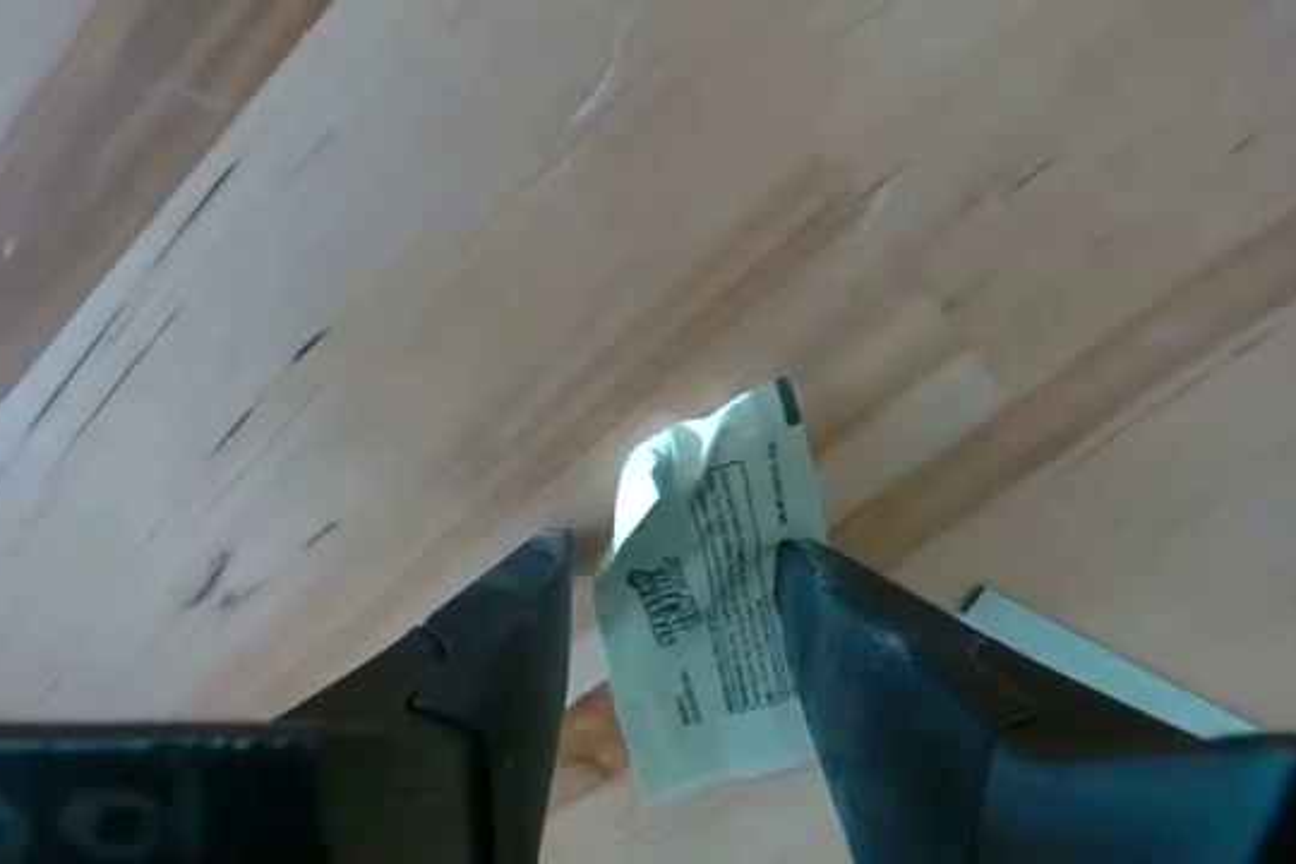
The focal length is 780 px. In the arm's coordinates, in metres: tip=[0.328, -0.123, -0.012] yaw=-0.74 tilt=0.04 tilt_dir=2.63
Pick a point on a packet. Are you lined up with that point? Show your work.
Packet: at (771, 514)
Spot straight below the gripper: (691, 576)
Error right in the picture ≈ 0.010 m
Error up in the picture ≈ 0.013 m
Picture right, in the arm's axes = (cos(yaw), sin(yaw)) = (cos(-0.74), sin(-0.74)) = (0.738, -0.674)
Picture up, in the arm's axes = (-sin(yaw), cos(yaw)) = (0.674, 0.738)
Move = error right · picture right + error up · picture up = 0.010 · (0.738, -0.674) + 0.013 · (0.674, 0.738) = (0.016, 0.003) m
Target = tip + move = (0.328, -0.123) + (0.016, 0.003) = (0.344, -0.120) m
Distance to move = √(0.016² + 0.003²) = 0.016 m
Lined up (within 0.02 m)? 0.016 < 0.02, so yes
